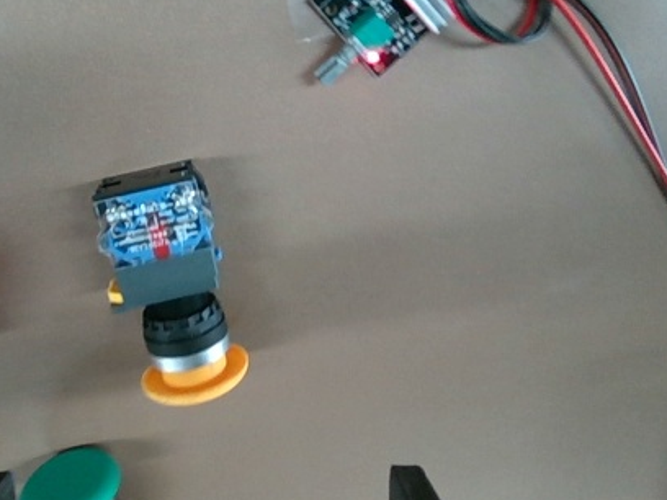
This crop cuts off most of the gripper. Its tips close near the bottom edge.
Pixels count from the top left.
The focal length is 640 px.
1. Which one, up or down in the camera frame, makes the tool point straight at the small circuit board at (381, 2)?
up
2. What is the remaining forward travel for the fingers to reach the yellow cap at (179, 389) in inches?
2.2
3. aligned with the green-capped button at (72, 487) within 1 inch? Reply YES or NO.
NO
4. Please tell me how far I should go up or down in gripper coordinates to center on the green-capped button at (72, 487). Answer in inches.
1.5 down
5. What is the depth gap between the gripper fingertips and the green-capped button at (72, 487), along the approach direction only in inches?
2.8
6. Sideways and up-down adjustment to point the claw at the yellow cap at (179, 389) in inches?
0.5 left, 0.3 up
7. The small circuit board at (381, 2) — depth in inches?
8.0
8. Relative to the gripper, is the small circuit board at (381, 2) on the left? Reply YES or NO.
NO
